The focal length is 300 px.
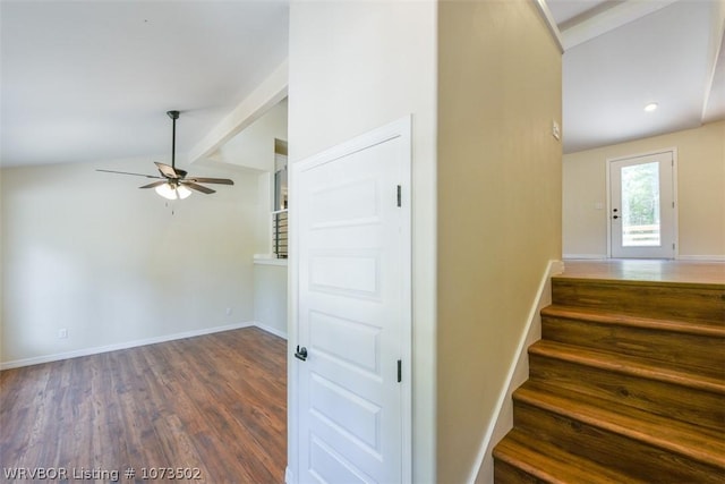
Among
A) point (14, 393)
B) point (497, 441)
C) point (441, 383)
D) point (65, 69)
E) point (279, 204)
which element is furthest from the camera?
point (279, 204)

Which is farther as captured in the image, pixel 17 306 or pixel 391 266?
pixel 17 306

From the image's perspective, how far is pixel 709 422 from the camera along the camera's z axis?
4.33ft

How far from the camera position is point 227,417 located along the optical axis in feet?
8.77

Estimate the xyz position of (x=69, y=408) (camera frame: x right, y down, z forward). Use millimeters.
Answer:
(-2782, 1582, 2877)

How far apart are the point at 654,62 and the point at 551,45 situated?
263cm

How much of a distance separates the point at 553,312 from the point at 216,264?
17.1 feet

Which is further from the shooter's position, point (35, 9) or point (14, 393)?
point (14, 393)

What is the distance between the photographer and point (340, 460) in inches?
60.6

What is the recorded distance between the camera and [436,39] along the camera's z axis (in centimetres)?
119

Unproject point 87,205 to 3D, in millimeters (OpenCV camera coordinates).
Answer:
(-3947, -521, 4352)

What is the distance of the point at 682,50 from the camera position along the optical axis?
3416 mm

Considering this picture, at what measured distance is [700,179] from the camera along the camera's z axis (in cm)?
519

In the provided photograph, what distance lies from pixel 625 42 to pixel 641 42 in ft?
0.56

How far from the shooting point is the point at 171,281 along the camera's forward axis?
501 centimetres

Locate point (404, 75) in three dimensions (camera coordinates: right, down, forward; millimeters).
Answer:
(180, -706, 1283)

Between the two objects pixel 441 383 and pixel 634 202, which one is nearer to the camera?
pixel 441 383

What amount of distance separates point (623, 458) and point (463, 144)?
5.05 feet

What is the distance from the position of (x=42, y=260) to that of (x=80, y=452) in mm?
3179

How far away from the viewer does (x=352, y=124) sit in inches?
59.7

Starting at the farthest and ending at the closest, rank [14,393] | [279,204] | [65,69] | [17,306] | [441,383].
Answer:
1. [279,204]
2. [17,306]
3. [14,393]
4. [65,69]
5. [441,383]

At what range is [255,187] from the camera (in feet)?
19.4

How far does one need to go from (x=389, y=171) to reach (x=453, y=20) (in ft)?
2.23
